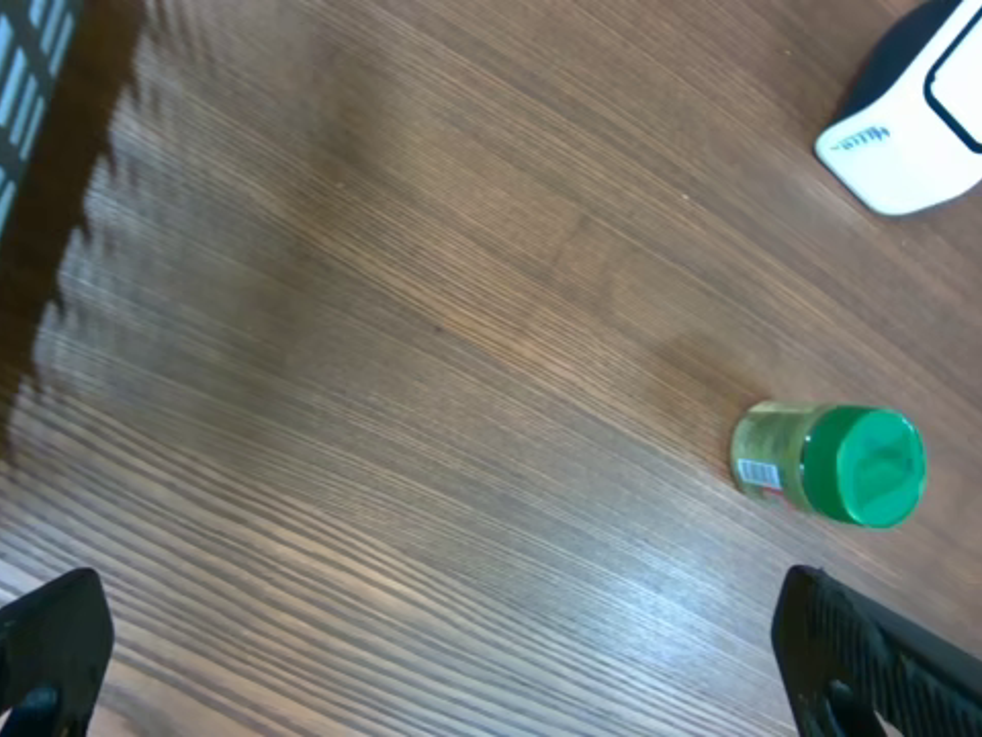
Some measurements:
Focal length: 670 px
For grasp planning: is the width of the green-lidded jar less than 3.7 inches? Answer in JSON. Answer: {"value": true}
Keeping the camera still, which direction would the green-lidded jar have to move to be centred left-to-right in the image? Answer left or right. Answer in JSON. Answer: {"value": "left"}
